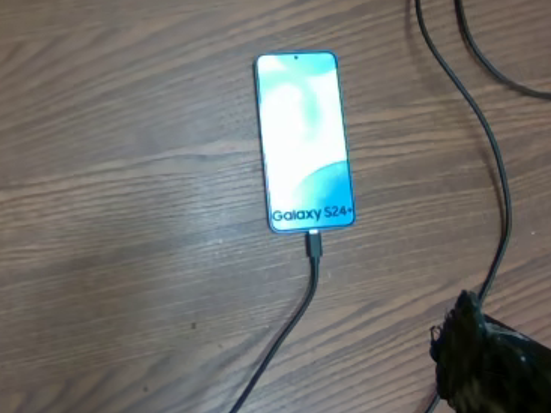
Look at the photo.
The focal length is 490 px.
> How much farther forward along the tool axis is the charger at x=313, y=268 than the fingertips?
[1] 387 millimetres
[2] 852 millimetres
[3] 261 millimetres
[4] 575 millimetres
[3]
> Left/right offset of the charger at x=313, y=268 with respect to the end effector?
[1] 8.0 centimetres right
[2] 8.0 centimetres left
[1]
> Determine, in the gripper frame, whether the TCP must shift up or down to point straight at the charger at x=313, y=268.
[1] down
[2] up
[1]
